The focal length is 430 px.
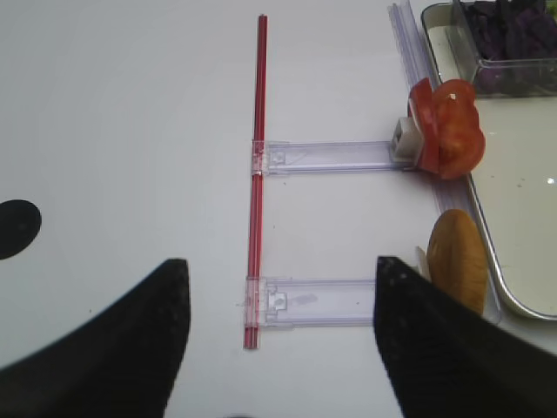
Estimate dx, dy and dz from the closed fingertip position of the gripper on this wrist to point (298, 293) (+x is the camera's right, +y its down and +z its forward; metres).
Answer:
(0.014, 0.055, 0.218)

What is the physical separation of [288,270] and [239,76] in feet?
0.780

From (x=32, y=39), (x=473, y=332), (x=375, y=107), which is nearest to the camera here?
(x=473, y=332)

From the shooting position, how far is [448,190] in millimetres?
384

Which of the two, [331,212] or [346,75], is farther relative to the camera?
[346,75]

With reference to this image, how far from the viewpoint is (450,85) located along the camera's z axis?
38.4 cm

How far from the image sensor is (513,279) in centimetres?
33.8

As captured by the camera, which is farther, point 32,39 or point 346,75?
point 32,39

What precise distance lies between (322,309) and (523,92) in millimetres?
303

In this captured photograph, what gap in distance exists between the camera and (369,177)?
396 millimetres

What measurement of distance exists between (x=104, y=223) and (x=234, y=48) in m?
0.253

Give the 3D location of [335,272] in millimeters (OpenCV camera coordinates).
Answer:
(46, 68, 347)

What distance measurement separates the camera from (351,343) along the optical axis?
317 millimetres

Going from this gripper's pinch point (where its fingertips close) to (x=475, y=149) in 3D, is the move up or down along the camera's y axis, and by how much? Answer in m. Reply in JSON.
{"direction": "up", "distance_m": 0.060}

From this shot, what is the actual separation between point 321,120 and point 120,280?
0.242m

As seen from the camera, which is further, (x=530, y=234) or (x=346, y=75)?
(x=346, y=75)

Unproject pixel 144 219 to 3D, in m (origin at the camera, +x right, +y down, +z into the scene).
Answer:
(-0.121, 0.027, 0.382)

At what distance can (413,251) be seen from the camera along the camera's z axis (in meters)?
0.355

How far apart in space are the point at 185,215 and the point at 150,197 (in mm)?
40

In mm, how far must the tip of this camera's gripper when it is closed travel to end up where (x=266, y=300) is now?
224

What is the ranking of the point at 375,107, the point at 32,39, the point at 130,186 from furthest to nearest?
the point at 32,39 → the point at 375,107 → the point at 130,186

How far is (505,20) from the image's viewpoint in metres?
0.457

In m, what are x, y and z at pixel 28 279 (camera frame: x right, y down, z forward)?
(-0.208, 0.075, 0.356)

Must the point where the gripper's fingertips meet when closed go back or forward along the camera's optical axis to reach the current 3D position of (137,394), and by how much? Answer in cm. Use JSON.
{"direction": "back", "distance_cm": 4.0}

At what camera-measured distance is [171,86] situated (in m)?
0.474

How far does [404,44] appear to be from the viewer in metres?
0.493
